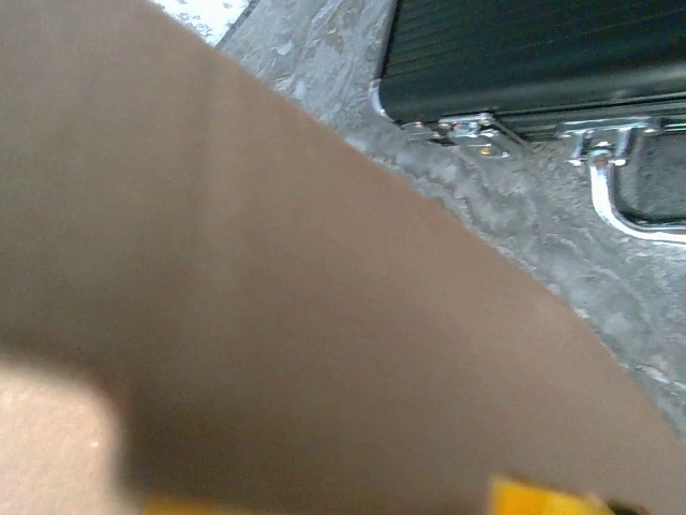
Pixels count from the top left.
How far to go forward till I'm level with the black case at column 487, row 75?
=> 9.9 cm
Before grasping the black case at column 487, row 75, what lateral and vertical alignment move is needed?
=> right: 5.2 cm and up: 6.7 cm
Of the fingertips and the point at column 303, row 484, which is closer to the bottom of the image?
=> the point at column 303, row 484
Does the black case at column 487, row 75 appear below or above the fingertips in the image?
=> above
